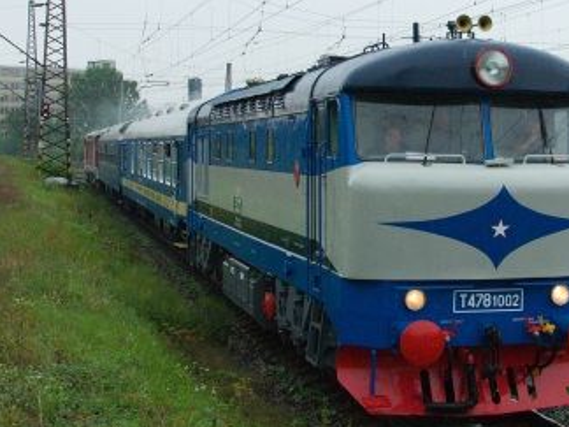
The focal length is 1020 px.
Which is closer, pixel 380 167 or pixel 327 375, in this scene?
pixel 380 167

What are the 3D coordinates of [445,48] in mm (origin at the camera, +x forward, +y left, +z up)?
(9001, -1430, 1476)

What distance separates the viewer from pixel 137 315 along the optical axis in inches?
616

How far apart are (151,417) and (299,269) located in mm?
2450

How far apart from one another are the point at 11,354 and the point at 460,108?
5.00 m

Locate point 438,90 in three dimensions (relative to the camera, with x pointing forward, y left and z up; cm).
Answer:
(903, -137, 110)

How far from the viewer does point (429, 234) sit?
8716 mm

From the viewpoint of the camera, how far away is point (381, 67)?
8.97 m

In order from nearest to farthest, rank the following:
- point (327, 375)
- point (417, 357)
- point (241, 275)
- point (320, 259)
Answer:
1. point (417, 357)
2. point (320, 259)
3. point (327, 375)
4. point (241, 275)

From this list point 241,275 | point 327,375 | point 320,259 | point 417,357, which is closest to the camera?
point 417,357

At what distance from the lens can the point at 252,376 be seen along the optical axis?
494 inches

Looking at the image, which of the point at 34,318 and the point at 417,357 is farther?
the point at 34,318

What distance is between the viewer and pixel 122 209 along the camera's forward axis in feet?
120

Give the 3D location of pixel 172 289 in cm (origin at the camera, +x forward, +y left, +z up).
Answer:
(1870, 191, -132)

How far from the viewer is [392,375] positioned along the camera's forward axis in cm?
917

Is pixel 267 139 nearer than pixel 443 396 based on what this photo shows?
No

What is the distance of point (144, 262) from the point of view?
22.5 metres

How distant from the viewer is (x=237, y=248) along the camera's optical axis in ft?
48.2

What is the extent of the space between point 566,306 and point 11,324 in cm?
623

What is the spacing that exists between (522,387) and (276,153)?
13.8ft

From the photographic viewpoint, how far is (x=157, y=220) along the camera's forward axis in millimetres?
26685

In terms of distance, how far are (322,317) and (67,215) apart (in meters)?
20.4

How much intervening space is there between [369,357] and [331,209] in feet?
4.56
